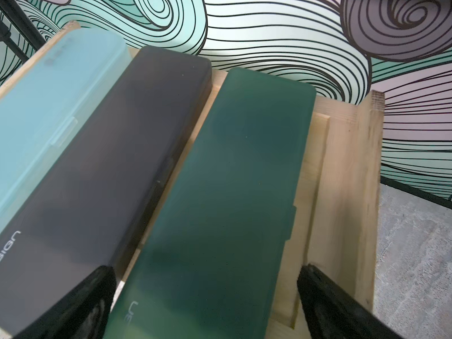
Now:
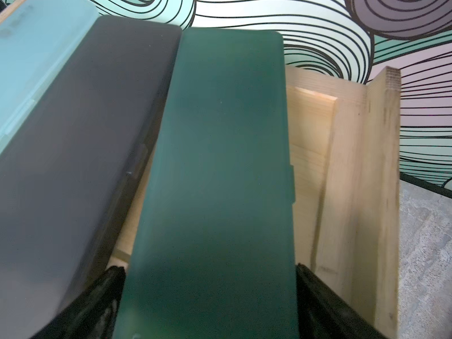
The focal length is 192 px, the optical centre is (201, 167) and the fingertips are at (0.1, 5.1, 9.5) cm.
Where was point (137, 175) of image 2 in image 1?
[163, 184]
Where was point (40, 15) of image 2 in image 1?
[78, 46]
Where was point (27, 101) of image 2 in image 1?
[68, 118]
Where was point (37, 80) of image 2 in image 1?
[75, 103]
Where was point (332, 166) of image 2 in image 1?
[324, 176]
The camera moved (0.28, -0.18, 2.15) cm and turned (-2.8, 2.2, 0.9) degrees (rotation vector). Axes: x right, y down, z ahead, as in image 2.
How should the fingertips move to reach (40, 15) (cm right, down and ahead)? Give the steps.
Same point in image 1: (78, 46)
Lens distortion: small
With the camera's turn undone = (78, 46) rotated by (2.8, -2.2, -0.9) degrees = (61, 31)
Parallax in x = 61 − 40 = 21 px
Pixels from centre = 61 − 201 = -140 px
Depth = (focal length × move right − pixels from centre × move ahead) ÷ parallax = (192 × 0.28 − (-140) × 2.15) ÷ 21 = (53.76 − (-301)) ÷ 21 = 354.76 ÷ 21 = 16.9 cm
Right of the camera ≈ -14.3 cm
Down from the camera ≈ -12.4 cm
Offset = (right, down, depth) − fingertips = (-14.3, -12.4, 16.9) − (0.1, 5.1, 9.5) = (-14.4, -17.5, 7.4) cm
Between the fingers? no
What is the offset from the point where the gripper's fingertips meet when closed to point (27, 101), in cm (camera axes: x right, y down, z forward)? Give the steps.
Same point in image 1: (68, 118)
Lens distortion: small
With the camera's turn undone = (68, 118) rotated by (2.8, -2.2, -0.9) degrees = (54, 109)
Parallax in x = 54 − 27 = 27 px
Pixels from centre = 54 − 201 = -147 px
Depth = (focal length × move right − pixels from centre × move ahead) ÷ parallax = (192 × 0.28 − (-147) × 2.15) ÷ 27 = (53.76 − (-316.05)) ÷ 27 = 369.81 ÷ 27 = 13.7 cm
Right of the camera ≈ -12.5 cm
Down from the camera ≈ -4.3 cm
Offset = (right, down, depth) − fingertips = (-12.5, -4.3, 13.7) − (0.1, 5.1, 9.5) = (-12.6, -9.4, 4.2) cm
Between the fingers? no
